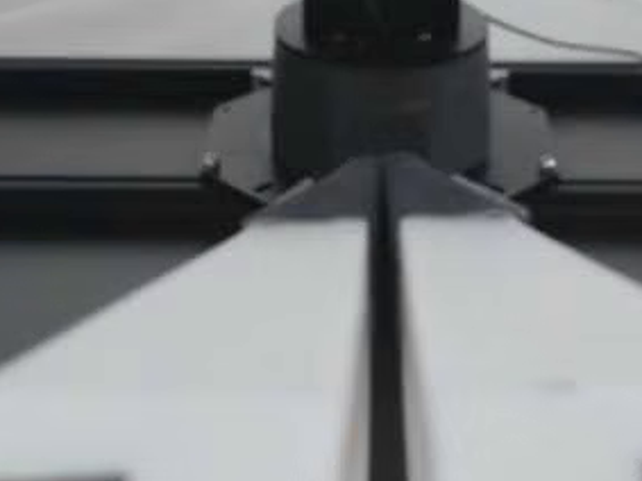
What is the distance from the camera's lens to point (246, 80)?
3.112 ft

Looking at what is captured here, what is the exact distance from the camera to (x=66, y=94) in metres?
0.941

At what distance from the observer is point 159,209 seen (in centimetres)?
79.4

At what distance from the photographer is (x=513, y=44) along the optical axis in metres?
0.989

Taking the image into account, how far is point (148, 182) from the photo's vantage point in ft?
2.612

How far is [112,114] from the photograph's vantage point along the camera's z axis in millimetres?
914

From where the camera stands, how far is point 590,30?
0.979 meters

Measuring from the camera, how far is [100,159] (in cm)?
86.0

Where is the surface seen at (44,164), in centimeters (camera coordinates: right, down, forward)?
(-16.2, -4.5, 85.9)

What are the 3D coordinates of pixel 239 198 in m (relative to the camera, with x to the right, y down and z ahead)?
(-0.044, -0.023, 0.786)

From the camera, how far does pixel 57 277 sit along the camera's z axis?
0.740 m

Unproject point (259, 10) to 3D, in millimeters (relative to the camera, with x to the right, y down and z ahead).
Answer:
(-42, -158, 988)
